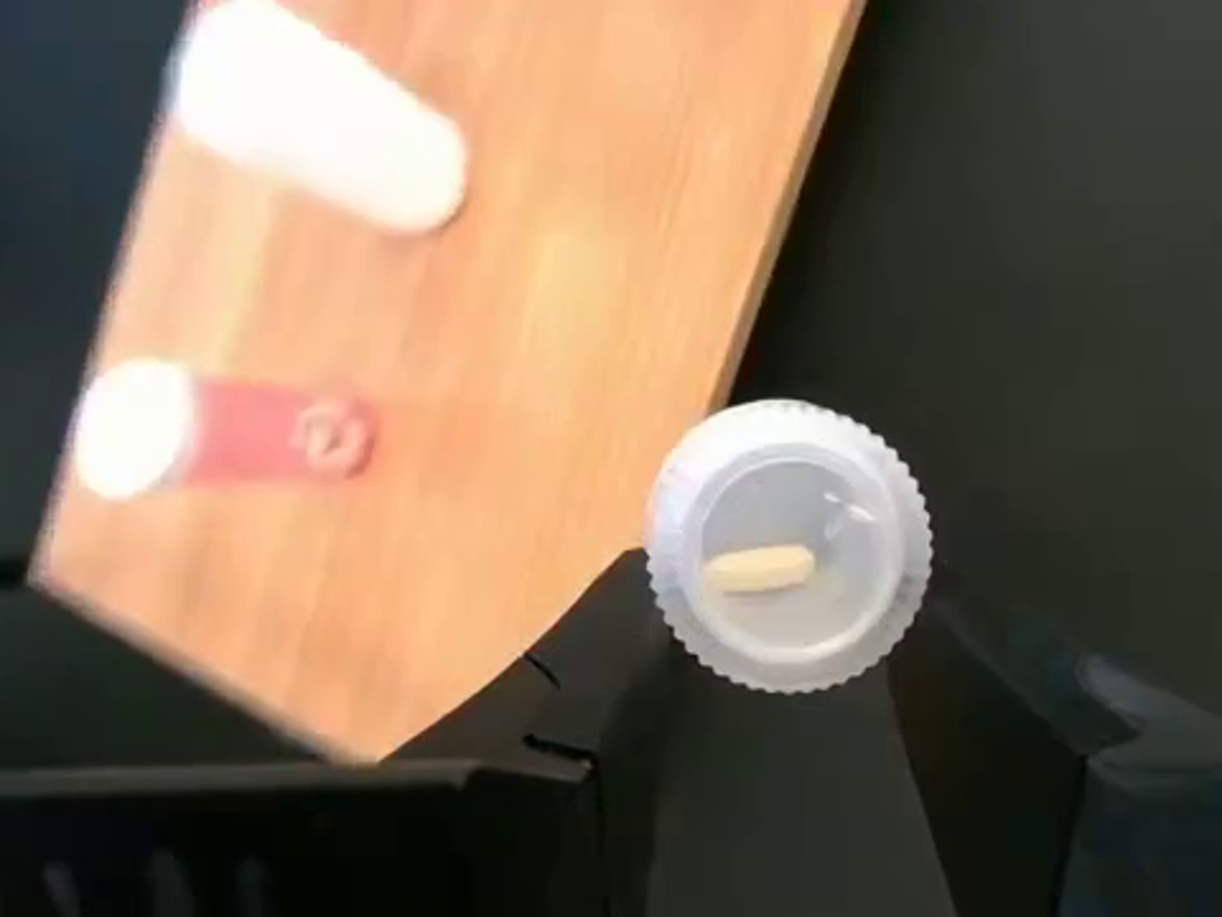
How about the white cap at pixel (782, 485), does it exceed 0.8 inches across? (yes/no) yes
